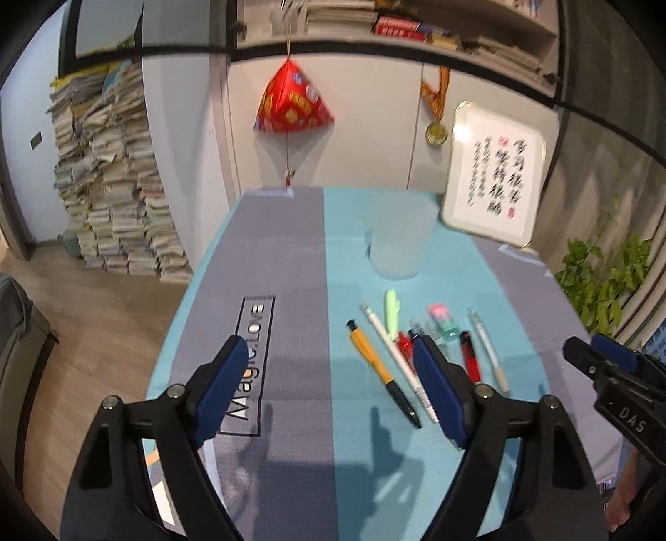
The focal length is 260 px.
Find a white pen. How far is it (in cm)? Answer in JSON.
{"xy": [473, 316], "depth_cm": 27.6}
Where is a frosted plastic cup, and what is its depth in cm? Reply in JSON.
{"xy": [403, 217], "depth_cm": 26.2}
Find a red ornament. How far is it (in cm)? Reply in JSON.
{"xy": [292, 106], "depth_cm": 45.3}
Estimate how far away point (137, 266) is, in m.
1.002
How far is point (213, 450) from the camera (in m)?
0.160
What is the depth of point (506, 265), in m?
0.353
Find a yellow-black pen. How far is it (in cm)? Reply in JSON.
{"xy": [359, 341], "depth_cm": 24.7}
